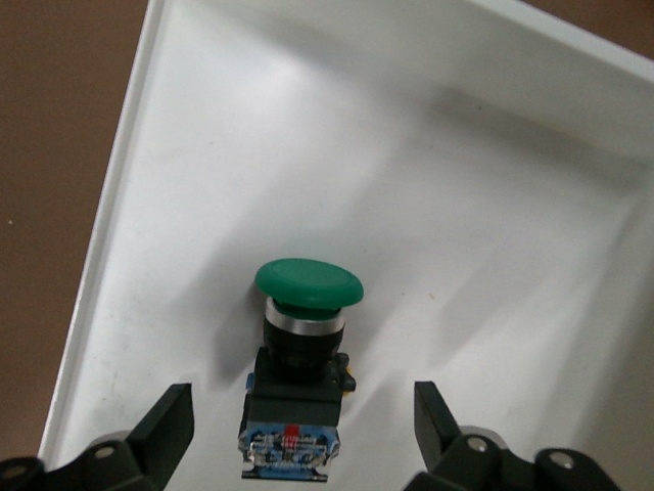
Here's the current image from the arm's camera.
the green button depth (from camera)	13.6 cm
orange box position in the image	no orange box visible
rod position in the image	not in this picture
